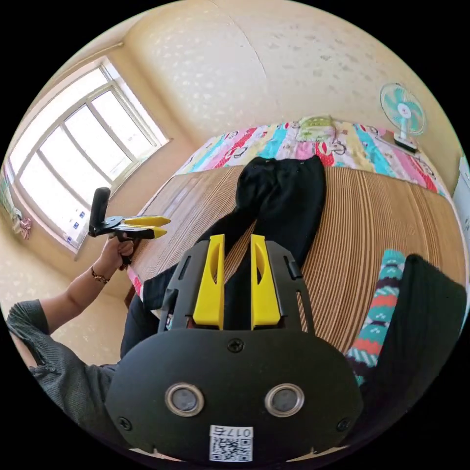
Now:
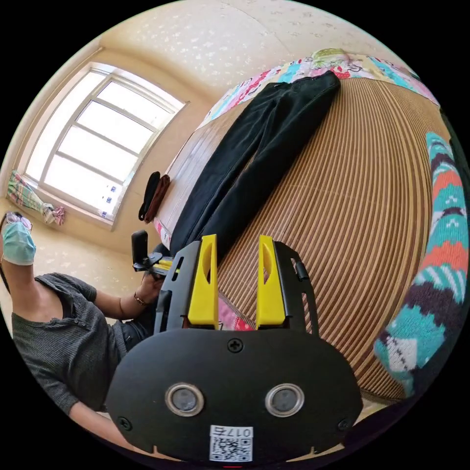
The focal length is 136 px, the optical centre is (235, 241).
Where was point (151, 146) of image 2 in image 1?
[128, 176]
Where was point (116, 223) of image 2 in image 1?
[81, 253]
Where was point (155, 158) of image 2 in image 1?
[129, 191]
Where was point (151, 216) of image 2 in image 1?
[125, 263]
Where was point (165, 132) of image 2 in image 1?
[144, 166]
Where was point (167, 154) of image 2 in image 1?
[142, 190]
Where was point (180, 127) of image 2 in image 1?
[160, 163]
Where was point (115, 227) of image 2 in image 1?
[79, 257]
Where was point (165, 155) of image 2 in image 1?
[140, 191]
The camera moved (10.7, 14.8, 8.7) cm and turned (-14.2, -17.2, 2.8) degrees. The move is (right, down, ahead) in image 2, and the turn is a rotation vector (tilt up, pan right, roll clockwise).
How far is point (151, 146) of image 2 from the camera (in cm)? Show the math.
In image 1: (128, 176)
Lens distortion: too large to triangulate
Depth by eye ≈ 129.4 cm
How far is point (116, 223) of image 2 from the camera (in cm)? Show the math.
In image 1: (81, 253)
Lens distortion: too large to triangulate
Depth by eye ≈ 140.6 cm
